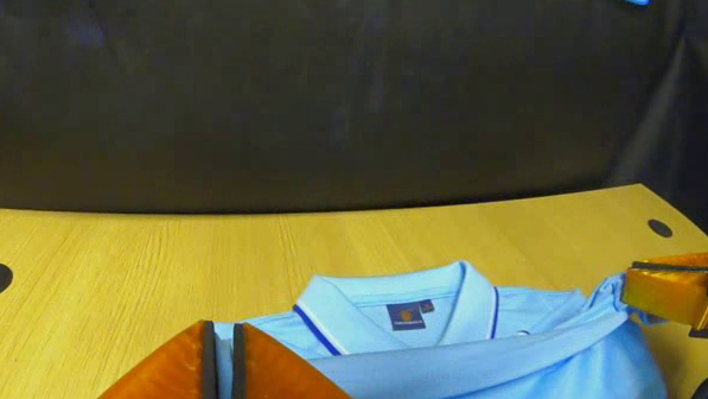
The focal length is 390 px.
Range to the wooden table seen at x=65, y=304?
Depth: 199 mm.
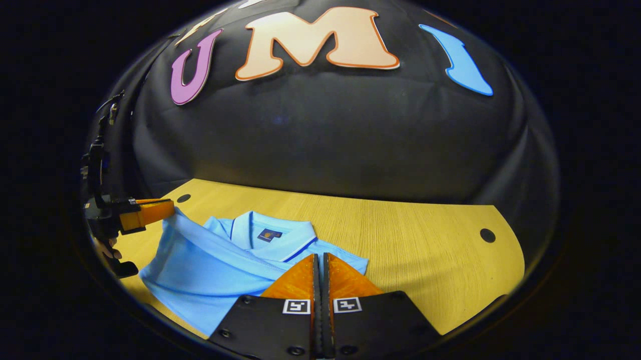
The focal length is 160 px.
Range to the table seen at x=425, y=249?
Depth: 221 mm.
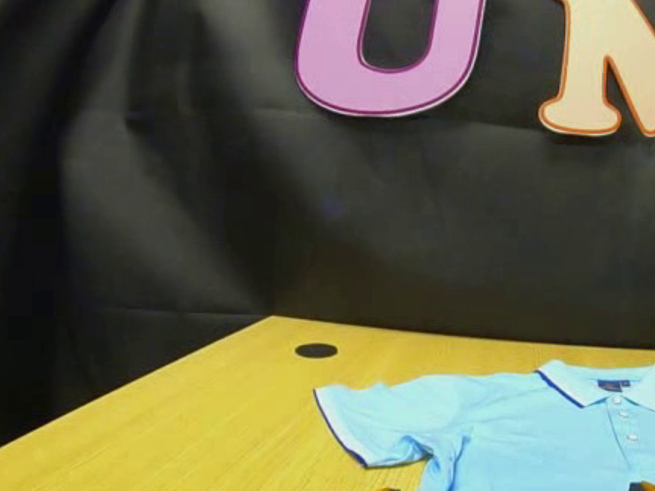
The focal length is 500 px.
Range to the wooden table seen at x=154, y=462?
Depth: 326 mm.
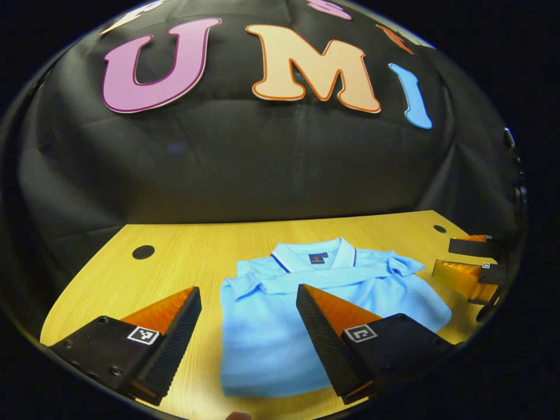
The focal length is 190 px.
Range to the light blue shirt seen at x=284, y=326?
Depth: 185 mm.
